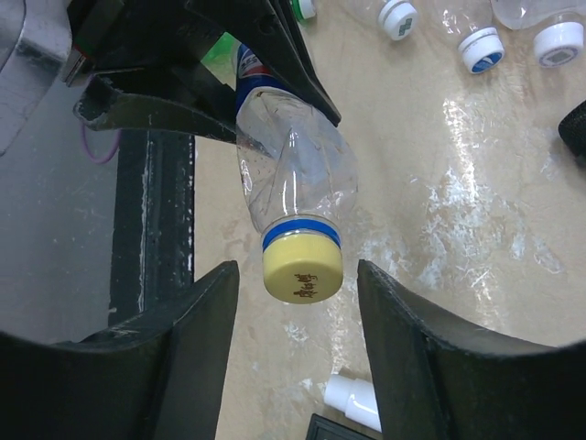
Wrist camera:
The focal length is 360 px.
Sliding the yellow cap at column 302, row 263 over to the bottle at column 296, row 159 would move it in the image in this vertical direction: up.
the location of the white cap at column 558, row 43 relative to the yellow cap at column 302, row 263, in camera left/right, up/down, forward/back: 185 mm to the right, 143 mm up and 133 mm forward
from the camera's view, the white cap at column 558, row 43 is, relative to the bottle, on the right.
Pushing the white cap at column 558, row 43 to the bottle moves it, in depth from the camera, closer
